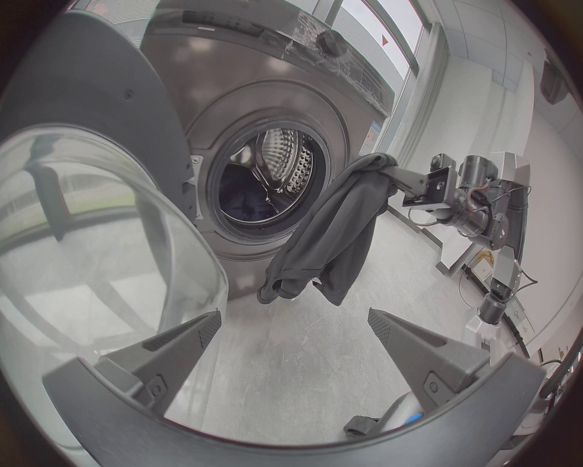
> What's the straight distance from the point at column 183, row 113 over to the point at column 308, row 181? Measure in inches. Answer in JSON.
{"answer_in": 15.0}
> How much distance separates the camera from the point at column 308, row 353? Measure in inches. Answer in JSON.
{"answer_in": 19.4}
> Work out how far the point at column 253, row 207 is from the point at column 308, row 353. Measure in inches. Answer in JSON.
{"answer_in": 22.5}
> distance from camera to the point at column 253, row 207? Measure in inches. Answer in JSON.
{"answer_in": 21.0}
